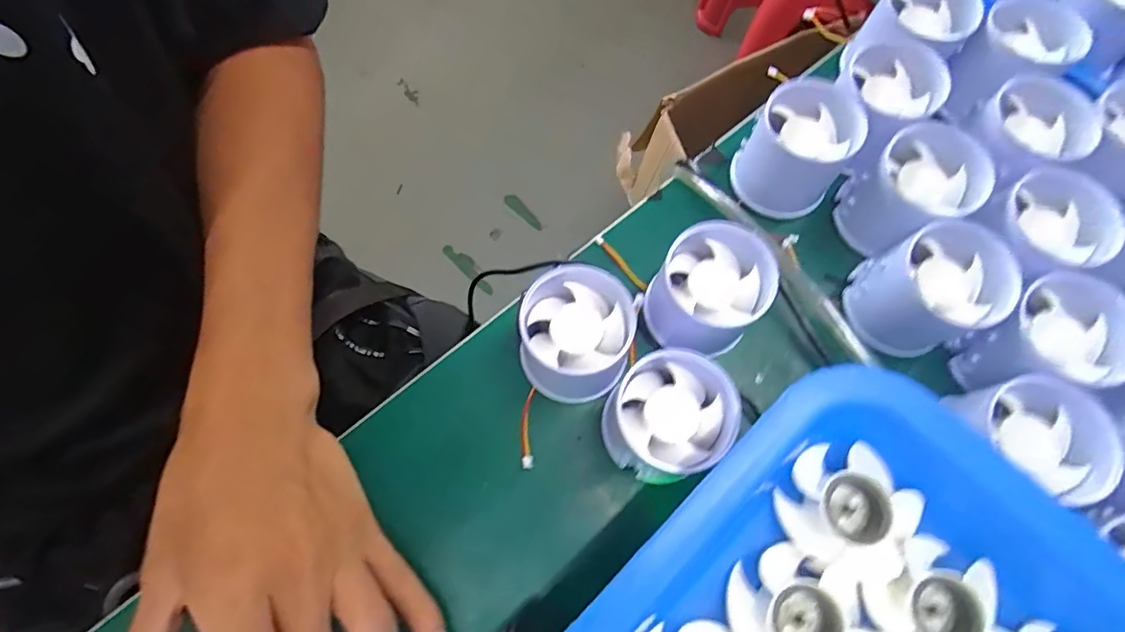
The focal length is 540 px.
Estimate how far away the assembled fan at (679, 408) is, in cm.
25.0
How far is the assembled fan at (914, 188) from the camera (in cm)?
28.9
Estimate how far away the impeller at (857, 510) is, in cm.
19.0
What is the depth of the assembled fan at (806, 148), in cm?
30.3
